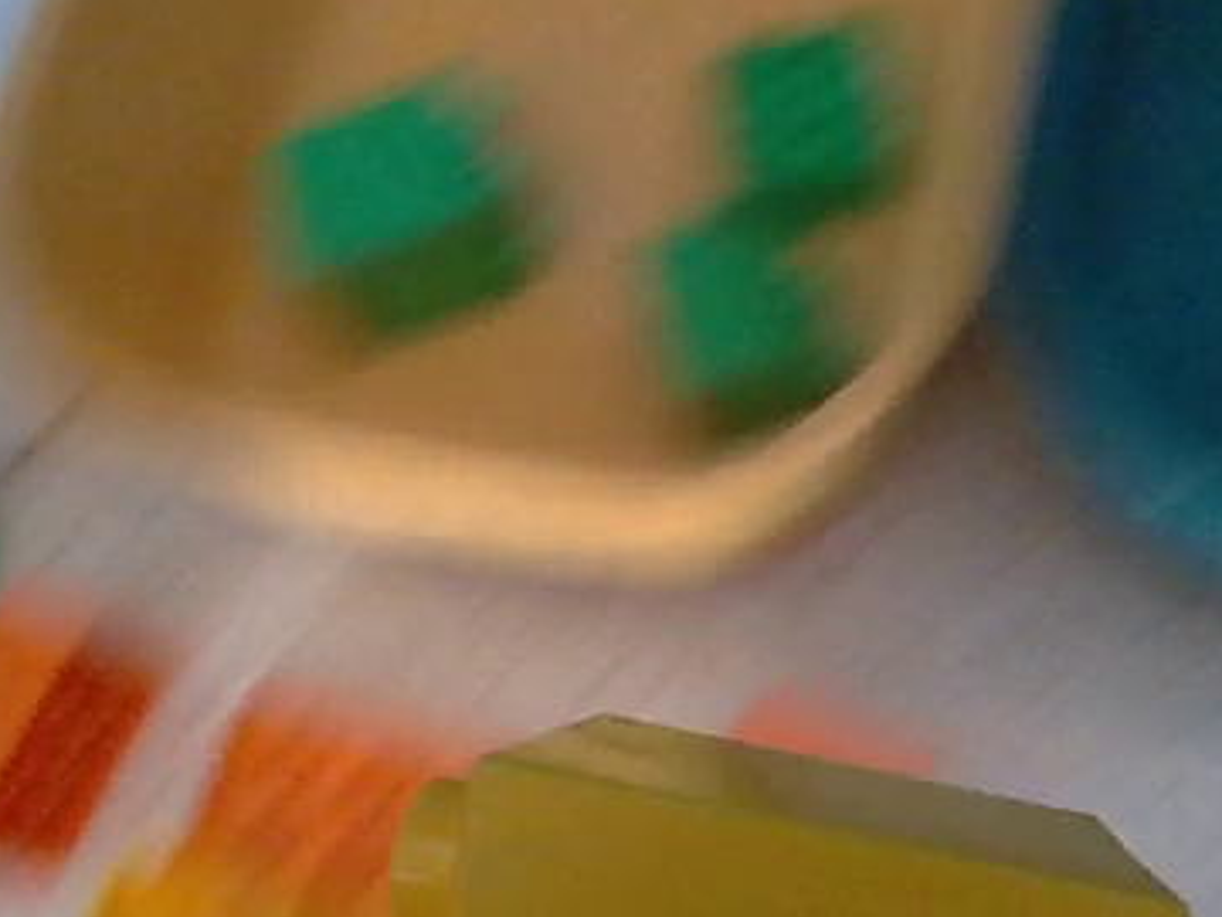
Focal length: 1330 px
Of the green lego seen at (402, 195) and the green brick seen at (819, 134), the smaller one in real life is the green brick.
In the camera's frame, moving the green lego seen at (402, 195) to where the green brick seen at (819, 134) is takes 8 centimetres to the right, 1 centimetre up and 1 centimetre forward.
